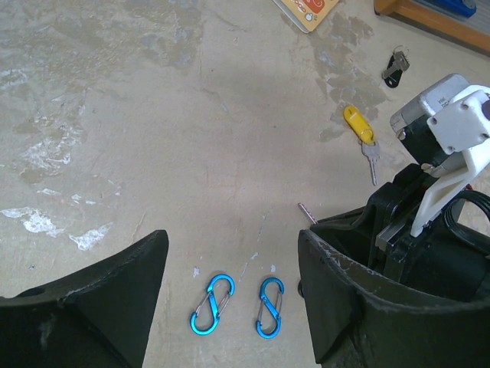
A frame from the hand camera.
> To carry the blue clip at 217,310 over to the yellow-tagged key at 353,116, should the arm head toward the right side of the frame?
yes
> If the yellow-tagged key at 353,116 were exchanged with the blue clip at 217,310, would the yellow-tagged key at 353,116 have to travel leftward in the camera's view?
yes
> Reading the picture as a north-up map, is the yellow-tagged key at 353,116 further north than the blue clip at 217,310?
yes
